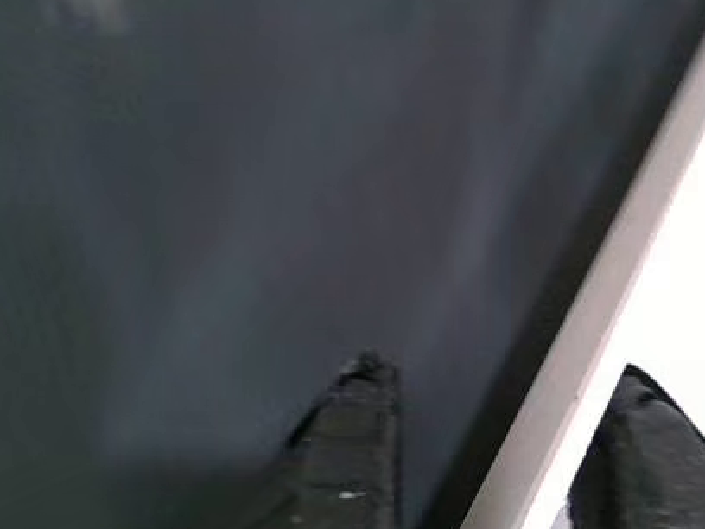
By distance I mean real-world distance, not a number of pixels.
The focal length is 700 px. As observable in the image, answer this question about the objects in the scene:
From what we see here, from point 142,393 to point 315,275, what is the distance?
1.24 inches

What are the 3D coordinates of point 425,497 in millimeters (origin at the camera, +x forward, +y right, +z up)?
(104, 11, -35)

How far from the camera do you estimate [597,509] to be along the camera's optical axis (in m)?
0.075

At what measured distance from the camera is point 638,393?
3.10 inches

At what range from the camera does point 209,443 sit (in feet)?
0.333

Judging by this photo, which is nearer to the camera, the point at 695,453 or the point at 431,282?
the point at 695,453

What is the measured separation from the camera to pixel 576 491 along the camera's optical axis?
82mm

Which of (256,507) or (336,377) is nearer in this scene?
(256,507)

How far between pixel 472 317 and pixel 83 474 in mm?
64

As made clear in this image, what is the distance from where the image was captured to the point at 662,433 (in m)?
0.073

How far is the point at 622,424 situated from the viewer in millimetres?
75

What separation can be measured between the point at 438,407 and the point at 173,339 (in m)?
0.042

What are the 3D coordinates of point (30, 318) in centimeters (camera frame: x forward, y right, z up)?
(10.2, -4.5, -0.8)

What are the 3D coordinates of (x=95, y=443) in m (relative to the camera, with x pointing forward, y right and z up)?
(0.099, -0.035, -0.025)

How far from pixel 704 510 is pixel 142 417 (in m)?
0.074

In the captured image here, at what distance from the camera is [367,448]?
7.5cm

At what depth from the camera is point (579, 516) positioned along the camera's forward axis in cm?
8.1

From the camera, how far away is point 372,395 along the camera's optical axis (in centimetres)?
8.7
